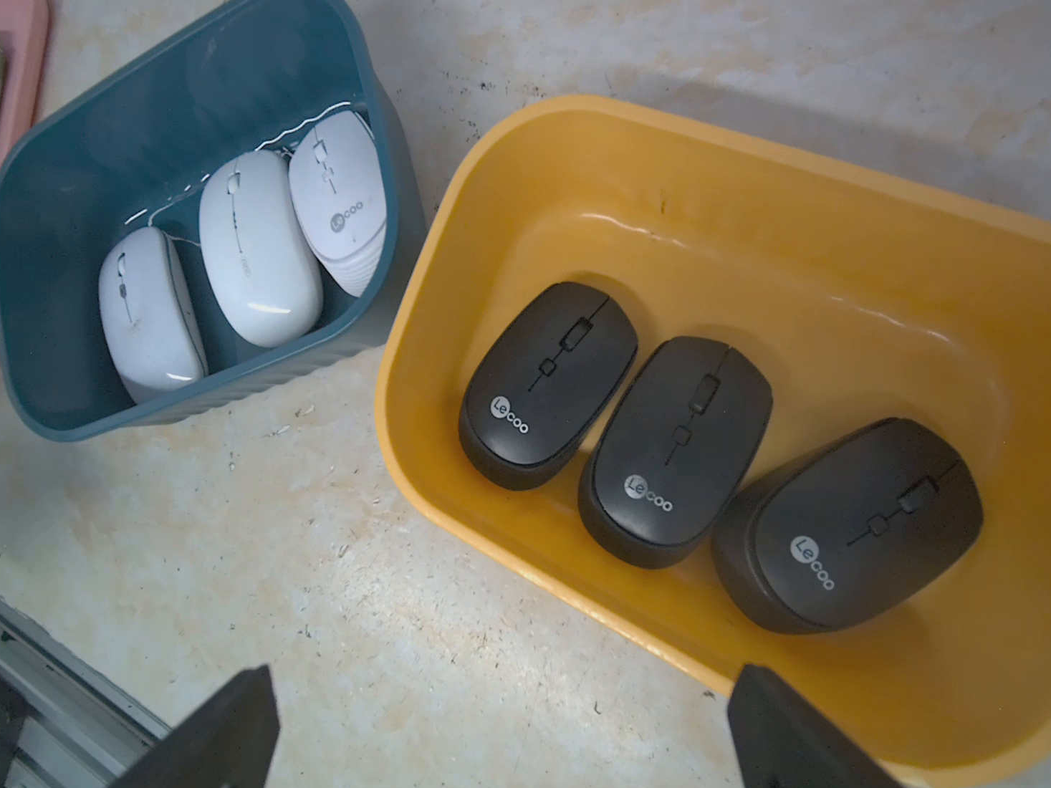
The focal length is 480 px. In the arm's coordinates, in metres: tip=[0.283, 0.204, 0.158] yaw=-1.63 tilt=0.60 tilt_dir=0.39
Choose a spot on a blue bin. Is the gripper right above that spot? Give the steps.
Blue bin: at (270, 60)
Where the gripper would land: (589, 539)
Gap right in the image ≈ -0.156 m
Gap up in the image ≈ 0.220 m
Image right, in the arm's axes = (cos(yaw), sin(yaw)) = (cos(-1.63), sin(-1.63)) = (-0.059, -0.998)
Image up, in the arm's axes = (-sin(yaw), cos(yaw)) = (0.998, -0.059)
Move = gap right × image right + gap up × image up = -0.156 × (-0.059, -0.998) + 0.220 × (0.998, -0.059) = (0.229, 0.143) m
Target = tip + move = (0.283, 0.204) + (0.229, 0.143) = (0.512, 0.347) m
Length of the move = √(0.229² + 0.143²) = 0.270 m
Lined up (within 0.02 m)? 0.270 ≥ 0.02, so no
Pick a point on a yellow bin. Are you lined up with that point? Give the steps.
Yellow bin: at (900, 299)
Where the gripper would land: (589, 539)
Gap right in the image ≈ 0.124 m
Gap up in the image ≈ 0.094 m
Image right, in the arm's axes = (cos(yaw), sin(yaw)) = (cos(-1.63), sin(-1.63)) = (-0.059, -0.998)
Image up, in the arm's axes = (-sin(yaw), cos(yaw)) = (0.998, -0.059)
Move = gap right × image right + gap up × image up = 0.124 × (-0.059, -0.998) + 0.094 × (0.998, -0.059) = (0.086, -0.129) m
Target = tip + move = (0.283, 0.204) + (0.086, -0.129) = (0.369, 0.075) m
Length of the move = √(0.086² + (-0.129)²) = 0.155 m
Lined up (within 0.02 m)? 0.155 ≥ 0.02, so no
